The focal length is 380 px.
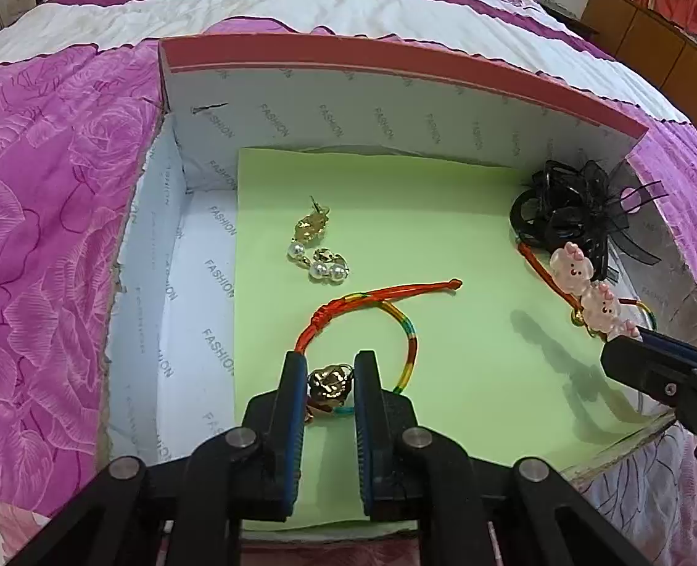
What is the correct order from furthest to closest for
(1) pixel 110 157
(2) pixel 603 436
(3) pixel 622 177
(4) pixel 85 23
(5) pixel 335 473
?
(4) pixel 85 23 > (3) pixel 622 177 > (1) pixel 110 157 > (2) pixel 603 436 > (5) pixel 335 473

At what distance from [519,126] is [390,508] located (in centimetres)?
18.7

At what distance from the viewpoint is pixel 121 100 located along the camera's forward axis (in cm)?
18.7

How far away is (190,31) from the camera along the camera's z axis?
0.31 m

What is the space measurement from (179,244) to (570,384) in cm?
20.1

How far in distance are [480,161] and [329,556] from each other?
20.5cm

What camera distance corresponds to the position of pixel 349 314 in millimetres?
159

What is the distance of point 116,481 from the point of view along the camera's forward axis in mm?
59

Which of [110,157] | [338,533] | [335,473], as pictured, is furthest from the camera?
[110,157]

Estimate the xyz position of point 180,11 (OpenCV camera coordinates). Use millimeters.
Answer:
(-220, -363, 372)

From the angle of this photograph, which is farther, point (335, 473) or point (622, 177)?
point (622, 177)

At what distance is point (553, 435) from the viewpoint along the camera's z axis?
14.2 cm

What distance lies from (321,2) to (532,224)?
40.7 cm

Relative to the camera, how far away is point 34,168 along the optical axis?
15.0 centimetres

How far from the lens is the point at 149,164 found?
125mm

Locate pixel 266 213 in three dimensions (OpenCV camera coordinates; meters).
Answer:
(-0.040, -0.034, 0.181)

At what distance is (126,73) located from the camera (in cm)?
23.3

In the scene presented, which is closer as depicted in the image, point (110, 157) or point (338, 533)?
point (338, 533)

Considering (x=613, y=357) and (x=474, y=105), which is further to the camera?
(x=474, y=105)

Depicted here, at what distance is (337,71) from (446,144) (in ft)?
0.24

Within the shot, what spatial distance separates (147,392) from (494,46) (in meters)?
0.57

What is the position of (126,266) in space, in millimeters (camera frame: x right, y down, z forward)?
(-69, -5, 104)

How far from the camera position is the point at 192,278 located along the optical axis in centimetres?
15.7
